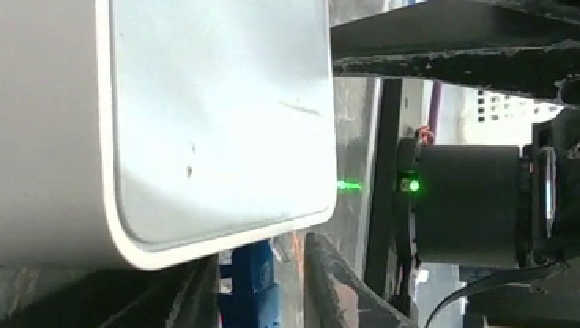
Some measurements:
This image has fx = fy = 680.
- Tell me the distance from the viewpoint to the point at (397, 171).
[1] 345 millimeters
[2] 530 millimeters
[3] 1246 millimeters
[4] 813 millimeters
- [1]
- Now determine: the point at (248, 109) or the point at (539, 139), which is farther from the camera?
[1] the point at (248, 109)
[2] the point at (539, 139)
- [2]
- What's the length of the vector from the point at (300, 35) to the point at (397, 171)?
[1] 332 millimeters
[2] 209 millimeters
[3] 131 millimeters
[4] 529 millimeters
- [2]
